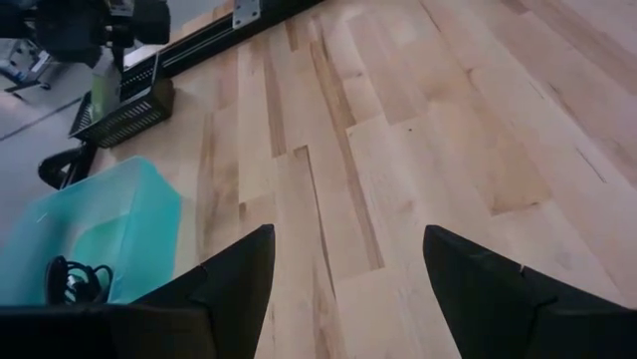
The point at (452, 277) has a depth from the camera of 9 cm.
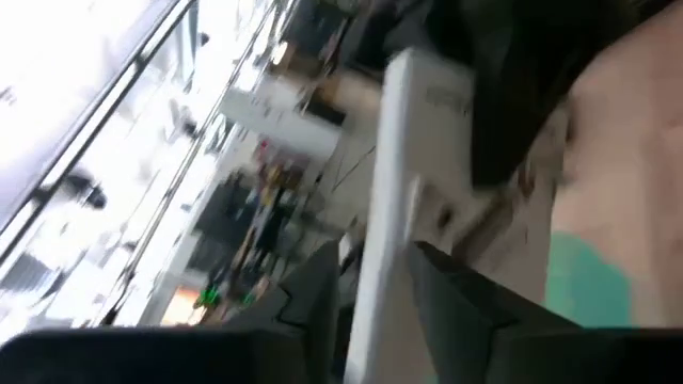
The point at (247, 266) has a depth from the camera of 316 cm.
